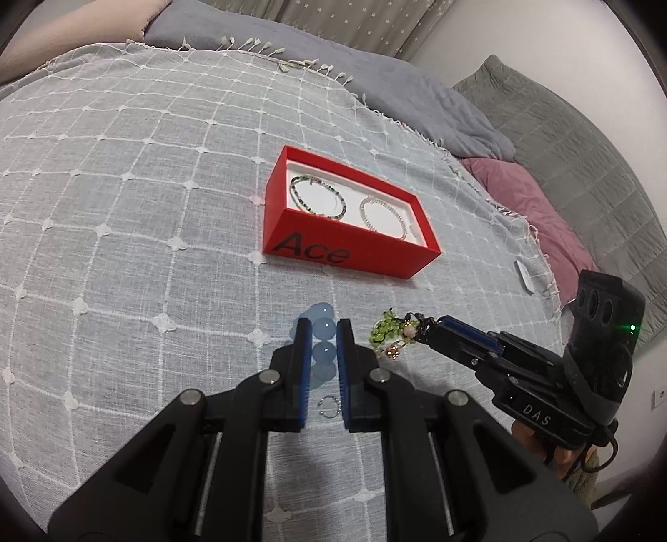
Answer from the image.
[request] Depth estimate for the point at (361, 465), please. Tell me briefly.
[reply] The depth is 15.5 centimeters.
[request] How far does the point at (452, 314) lie from the point of view of this shot? Tell me briefly.
[reply] 30.3 centimeters.
[request] The point at (258, 280) and the point at (444, 414): distance? Tell me briefly.
[reply] My estimate is 17.6 centimeters.
[request] Between the point at (111, 322) and the point at (444, 414), which is at greater depth? Tell me briefly.
[reply] The point at (111, 322) is further.
[request] Between the point at (342, 325) and the point at (258, 280), how much farther out is the latter? Tell me briefly.
[reply] About 9.7 centimeters further away.
[request] How far from the point at (310, 417) is the point at (111, 322)? Tell me briefly.
[reply] Roughly 16.1 centimeters.
